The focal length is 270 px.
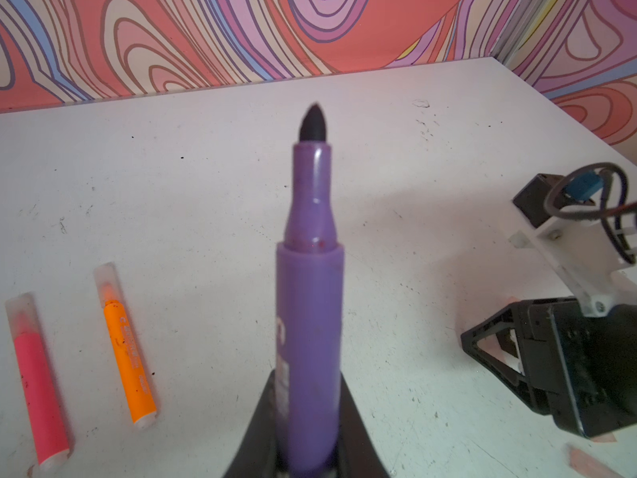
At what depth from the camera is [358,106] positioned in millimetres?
447

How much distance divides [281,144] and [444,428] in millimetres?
344

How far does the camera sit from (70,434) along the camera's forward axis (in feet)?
0.61

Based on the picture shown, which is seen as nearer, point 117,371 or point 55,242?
point 117,371

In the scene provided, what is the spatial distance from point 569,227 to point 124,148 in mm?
460

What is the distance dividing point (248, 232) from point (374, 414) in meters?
0.20

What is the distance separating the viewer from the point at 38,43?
1.077 ft

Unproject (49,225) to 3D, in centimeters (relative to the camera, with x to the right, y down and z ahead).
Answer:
(-28.4, -1.3, 26.5)

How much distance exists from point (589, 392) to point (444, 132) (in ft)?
1.23

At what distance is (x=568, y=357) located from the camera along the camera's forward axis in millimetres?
163

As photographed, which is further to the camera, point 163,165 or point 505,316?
point 163,165

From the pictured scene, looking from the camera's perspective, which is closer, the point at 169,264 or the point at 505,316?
the point at 505,316

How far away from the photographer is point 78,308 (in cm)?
23.0

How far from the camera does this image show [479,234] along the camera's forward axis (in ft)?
1.11

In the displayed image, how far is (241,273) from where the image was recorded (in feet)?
0.88

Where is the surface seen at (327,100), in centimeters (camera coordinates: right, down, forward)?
(1.3, -21.7, 44.5)

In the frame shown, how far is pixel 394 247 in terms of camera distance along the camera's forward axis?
12.26 inches

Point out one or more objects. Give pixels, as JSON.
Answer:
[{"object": "purple pen", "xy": [309, 290]}]
